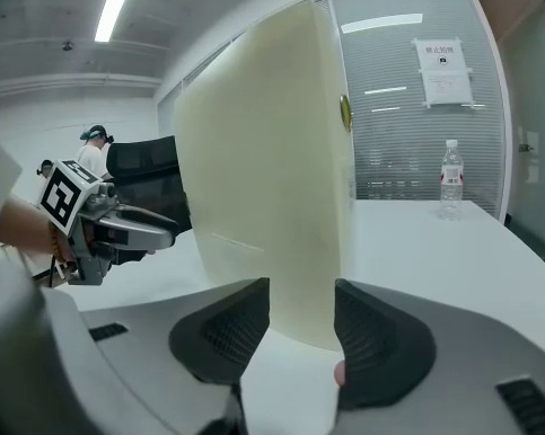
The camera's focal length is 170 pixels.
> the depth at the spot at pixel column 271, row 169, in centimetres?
That's 12.1 centimetres.
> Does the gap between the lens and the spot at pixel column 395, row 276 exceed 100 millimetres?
Yes
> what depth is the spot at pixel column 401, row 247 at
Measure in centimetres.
That's 29.4 centimetres.
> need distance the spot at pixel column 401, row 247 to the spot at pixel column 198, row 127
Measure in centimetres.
Looks like 39.8 centimetres.
